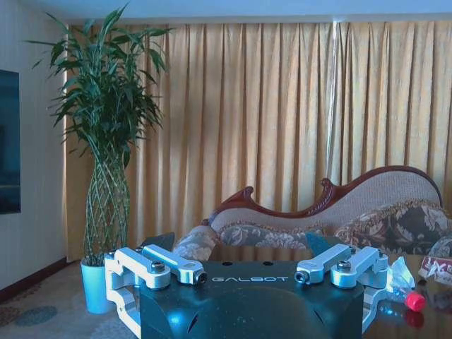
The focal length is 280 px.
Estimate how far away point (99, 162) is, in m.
1.912
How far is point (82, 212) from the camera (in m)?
2.609
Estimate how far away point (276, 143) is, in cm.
254.4
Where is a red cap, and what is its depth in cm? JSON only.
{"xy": [414, 301], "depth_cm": 52.3}
